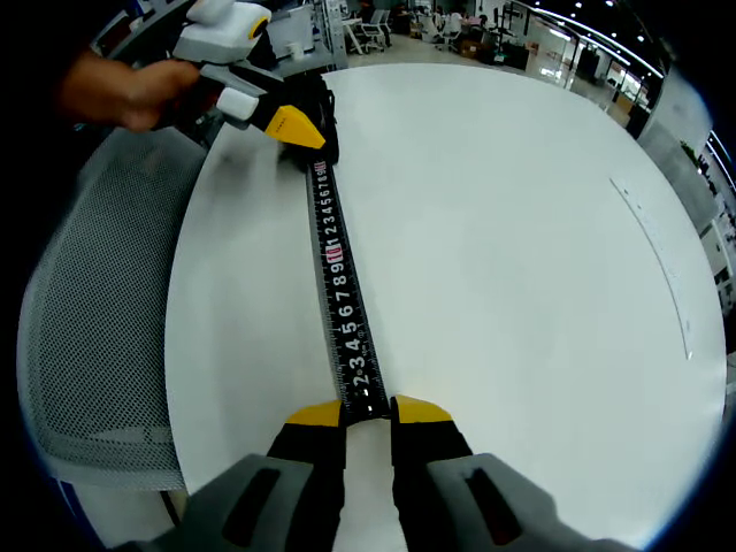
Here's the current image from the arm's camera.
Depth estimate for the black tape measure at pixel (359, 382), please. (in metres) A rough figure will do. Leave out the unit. 0.12
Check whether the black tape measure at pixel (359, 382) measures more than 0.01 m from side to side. yes
